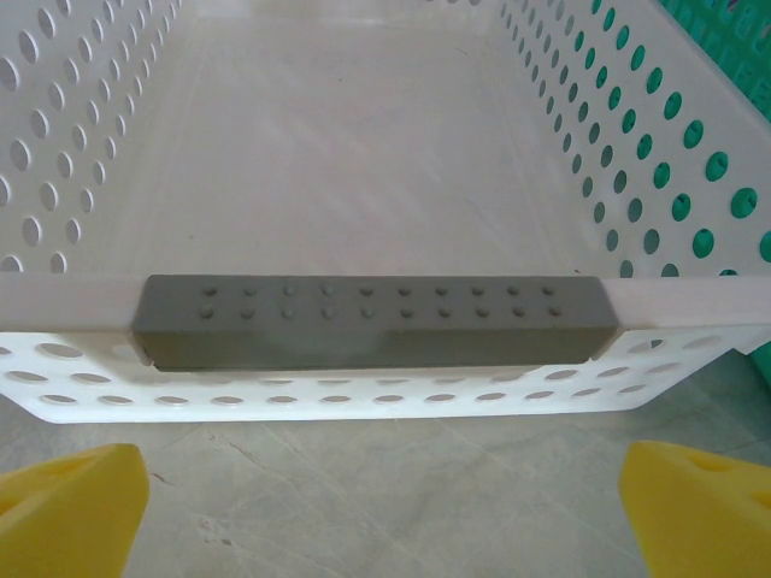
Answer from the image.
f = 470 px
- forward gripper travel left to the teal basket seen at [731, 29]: 9.6 cm
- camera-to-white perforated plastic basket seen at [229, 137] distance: 22.7 cm
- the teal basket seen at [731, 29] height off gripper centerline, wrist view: Up by 8.1 cm
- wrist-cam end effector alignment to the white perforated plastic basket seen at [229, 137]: Left by 7.2 cm / up by 3.9 cm
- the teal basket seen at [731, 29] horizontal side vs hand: Right
